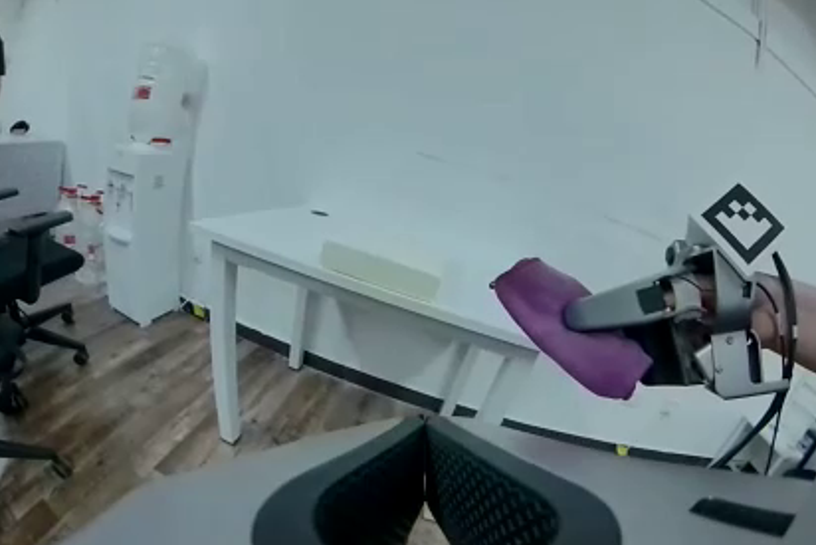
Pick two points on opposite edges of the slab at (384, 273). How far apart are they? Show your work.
True size ~ 24.4 cm
Edge pixels: (322, 253), (437, 290)
Apparent size = sqrt((437 - 322)**2 + (290 - 253)**2) = 121 px
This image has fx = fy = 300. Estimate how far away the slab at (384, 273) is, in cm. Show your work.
Depth = focal length * true size / apparent size = 300 * 24.4 / 121 = 60.5 cm
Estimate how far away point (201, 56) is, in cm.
106.2
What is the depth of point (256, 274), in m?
1.32
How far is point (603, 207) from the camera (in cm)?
104.2
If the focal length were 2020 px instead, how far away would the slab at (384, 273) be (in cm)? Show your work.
Depth = focal length * true size / apparent size = 2020 * 24.4 / 121 = 407.3 cm
